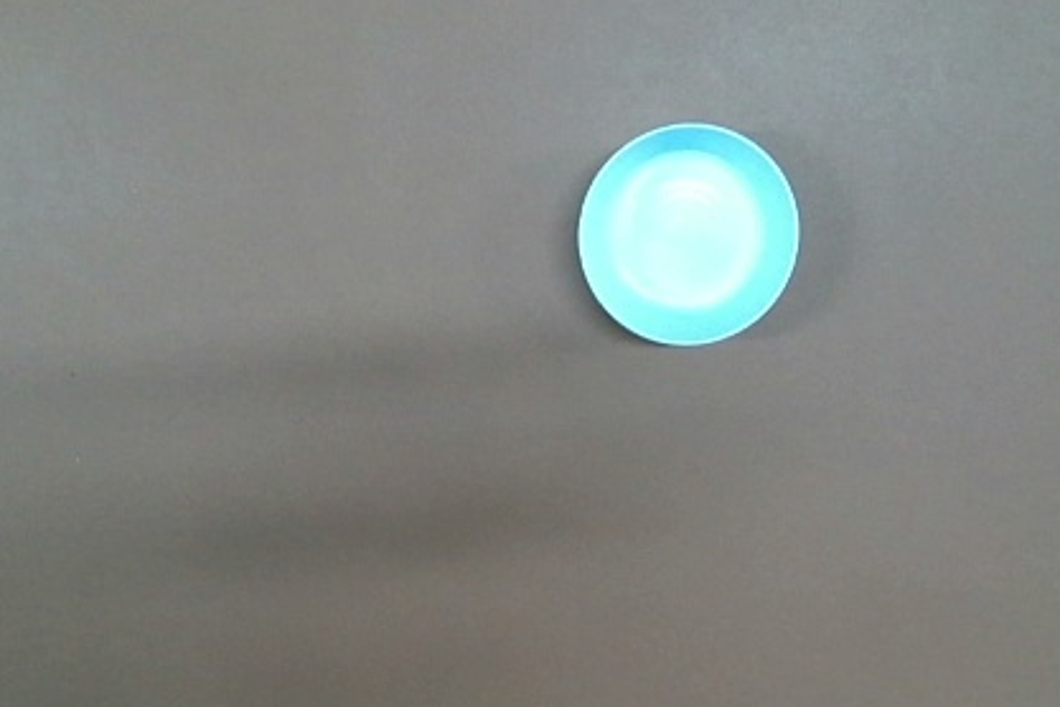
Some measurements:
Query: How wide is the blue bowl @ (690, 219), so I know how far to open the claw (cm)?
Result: Approx. 12.1 centimeters.
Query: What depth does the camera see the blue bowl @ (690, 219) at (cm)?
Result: Approx. 56.5 centimeters.
